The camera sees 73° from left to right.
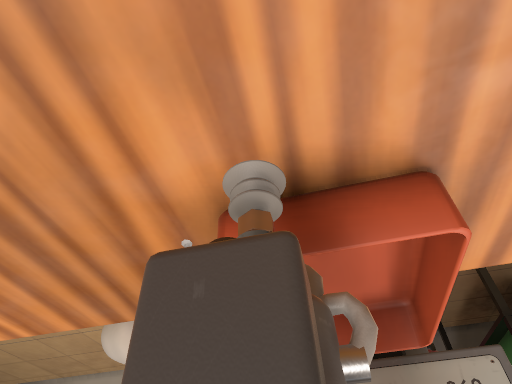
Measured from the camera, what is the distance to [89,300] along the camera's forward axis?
32.9 centimetres

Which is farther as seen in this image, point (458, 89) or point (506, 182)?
point (506, 182)

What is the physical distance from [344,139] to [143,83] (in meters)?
0.114

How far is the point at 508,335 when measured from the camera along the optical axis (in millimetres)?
1436

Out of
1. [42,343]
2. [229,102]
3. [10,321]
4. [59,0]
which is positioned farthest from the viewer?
[42,343]

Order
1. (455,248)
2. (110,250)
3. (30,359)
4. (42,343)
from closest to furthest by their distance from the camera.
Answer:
(455,248) → (110,250) → (42,343) → (30,359)

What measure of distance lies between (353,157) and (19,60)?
0.182 metres

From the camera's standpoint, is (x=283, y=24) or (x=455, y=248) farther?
(x=455, y=248)

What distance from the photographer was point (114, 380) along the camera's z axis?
8.713 feet

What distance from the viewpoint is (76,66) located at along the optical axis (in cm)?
16.3

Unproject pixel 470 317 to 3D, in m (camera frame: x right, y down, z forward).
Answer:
(1.405, 0.822, 2.259)

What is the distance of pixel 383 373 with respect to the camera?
38.7cm

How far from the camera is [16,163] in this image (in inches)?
8.03

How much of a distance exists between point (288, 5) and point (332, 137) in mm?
78

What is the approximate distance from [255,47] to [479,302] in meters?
2.481

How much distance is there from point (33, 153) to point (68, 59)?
0.069 m

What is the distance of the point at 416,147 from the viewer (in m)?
0.209

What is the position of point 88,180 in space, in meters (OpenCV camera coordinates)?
(-0.105, -0.007, 0.216)

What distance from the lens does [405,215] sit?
199 mm

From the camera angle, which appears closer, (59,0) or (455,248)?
(59,0)

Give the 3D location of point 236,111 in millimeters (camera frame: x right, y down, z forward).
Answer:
(-10, -43, 185)

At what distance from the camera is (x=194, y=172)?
0.215 metres

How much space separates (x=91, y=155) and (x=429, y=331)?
0.996 feet
